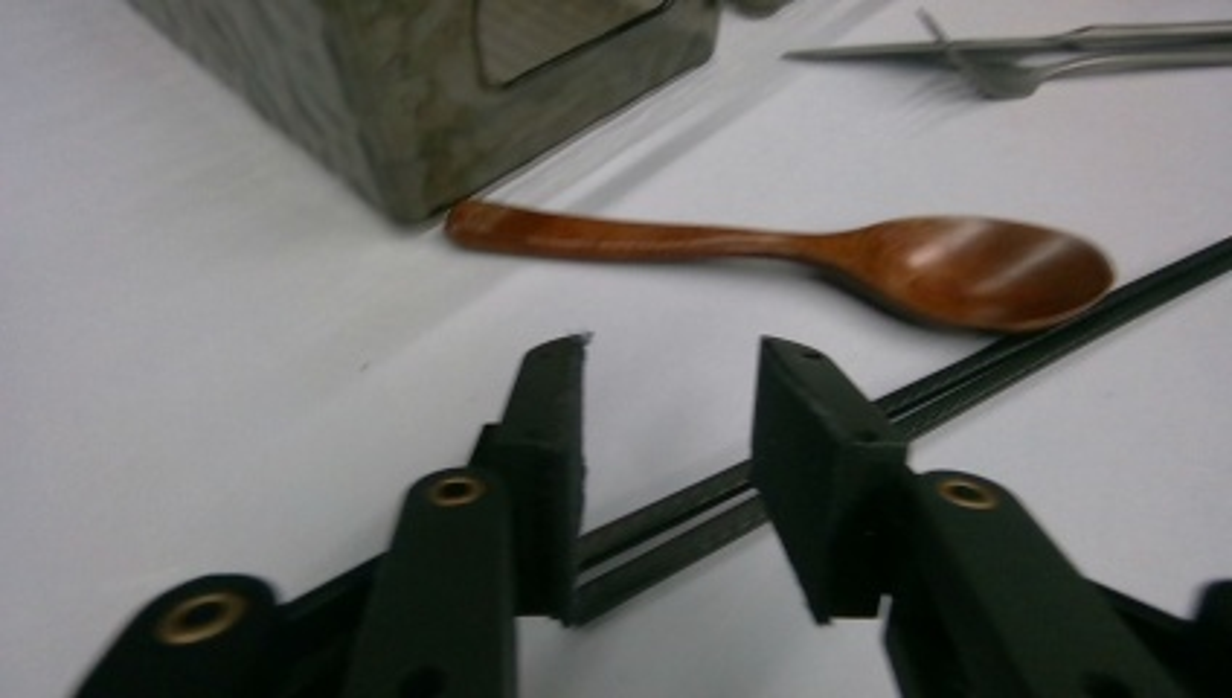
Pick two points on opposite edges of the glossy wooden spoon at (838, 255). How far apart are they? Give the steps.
Physical size ≈ 18.0 cm
Opposite edges: (454, 207), (1105, 289)
Size in the image = √((1105 - 454)² + (289 - 207)²) = 656 px
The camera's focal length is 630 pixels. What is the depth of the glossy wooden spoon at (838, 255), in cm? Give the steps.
Depth = focal length · physical size / size in the image = 630 · 18.0 / 656 = 17.3 cm
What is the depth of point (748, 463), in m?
0.150
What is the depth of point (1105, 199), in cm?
20.8
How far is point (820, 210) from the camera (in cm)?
20.2
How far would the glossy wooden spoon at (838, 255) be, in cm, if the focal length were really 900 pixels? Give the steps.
Depth = focal length · physical size / size in the image = 900 · 18.0 / 656 = 24.7 cm
